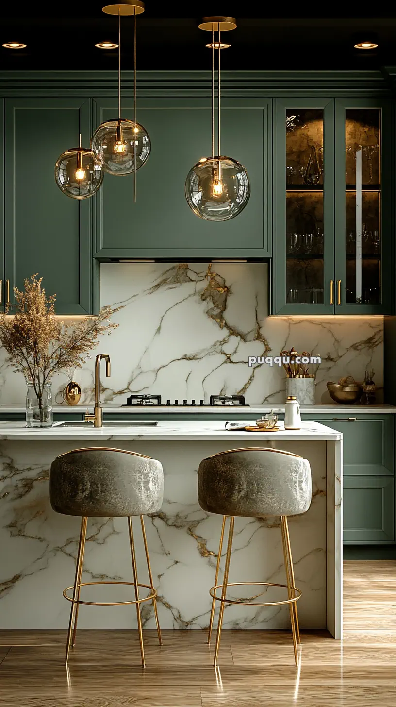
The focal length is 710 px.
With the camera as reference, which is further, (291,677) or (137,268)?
(137,268)

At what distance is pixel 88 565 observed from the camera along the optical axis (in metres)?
3.11

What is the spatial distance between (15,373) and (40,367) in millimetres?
1652

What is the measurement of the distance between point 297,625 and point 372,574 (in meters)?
1.26

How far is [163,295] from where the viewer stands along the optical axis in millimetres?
4887

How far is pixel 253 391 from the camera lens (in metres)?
4.88

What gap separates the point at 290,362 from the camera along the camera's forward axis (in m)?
4.82

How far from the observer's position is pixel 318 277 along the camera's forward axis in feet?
14.9

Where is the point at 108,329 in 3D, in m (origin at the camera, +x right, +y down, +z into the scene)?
(-0.61, -0.16, 4.88)

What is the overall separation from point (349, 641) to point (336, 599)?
0.18 meters

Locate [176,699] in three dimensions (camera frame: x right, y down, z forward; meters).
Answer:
(-0.07, 1.20, 2.46)

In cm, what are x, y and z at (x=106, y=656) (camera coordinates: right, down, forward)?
(-37, 120, 283)

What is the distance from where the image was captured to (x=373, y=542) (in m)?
4.32

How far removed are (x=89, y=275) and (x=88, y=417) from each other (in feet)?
4.71

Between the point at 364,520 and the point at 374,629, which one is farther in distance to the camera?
the point at 364,520

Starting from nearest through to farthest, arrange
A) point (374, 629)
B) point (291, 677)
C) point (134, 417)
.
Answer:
point (291, 677) → point (374, 629) → point (134, 417)

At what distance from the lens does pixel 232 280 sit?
4891 mm

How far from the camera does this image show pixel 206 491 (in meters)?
2.69

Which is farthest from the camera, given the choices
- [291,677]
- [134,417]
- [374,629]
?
[134,417]

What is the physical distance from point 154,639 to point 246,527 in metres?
0.61

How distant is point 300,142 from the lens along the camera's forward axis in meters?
4.55

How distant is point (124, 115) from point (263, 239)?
1179mm

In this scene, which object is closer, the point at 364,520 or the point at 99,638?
the point at 99,638
